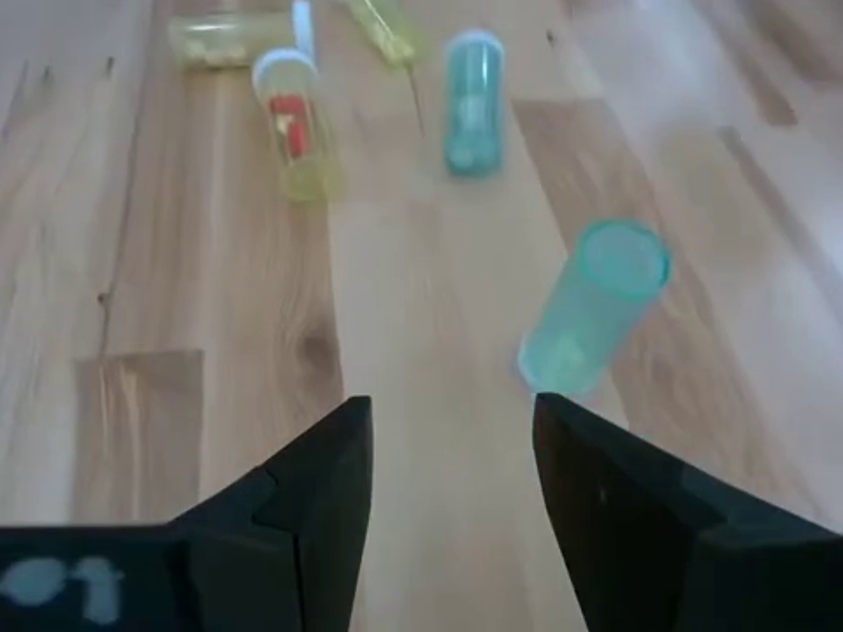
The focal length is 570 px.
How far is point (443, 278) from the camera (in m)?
0.204
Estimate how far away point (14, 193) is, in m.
0.216
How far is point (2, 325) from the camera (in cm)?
18.5
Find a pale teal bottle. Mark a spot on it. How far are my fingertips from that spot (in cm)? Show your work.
Where the fingertips would meet: at (460, 421), depth ≈ 11.0 cm
Pale teal bottle: at (471, 134), depth ≈ 22.5 cm
Ahead = object depth - fingertip depth = 22.5 - 11.0 = 11.5 cm
Right of the fingertips ≈ 1.5 cm
Down from the fingertips ≈ -9.3 cm
Straight-line distance = √(ahead² + right² + down²) = √(11.5² + 1.5² + (-9.3)²) = 14.9 cm
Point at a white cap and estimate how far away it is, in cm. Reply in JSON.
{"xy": [276, 55], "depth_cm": 22.8}
